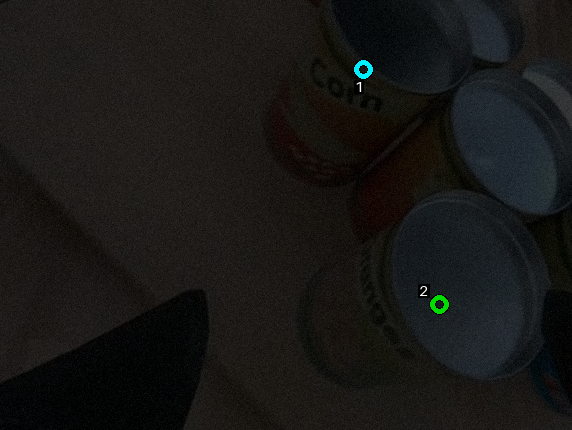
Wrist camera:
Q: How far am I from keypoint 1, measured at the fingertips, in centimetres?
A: 11.3 cm
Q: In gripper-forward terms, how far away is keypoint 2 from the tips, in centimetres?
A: 5.5 cm
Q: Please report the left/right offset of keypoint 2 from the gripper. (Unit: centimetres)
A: 2.5 cm right
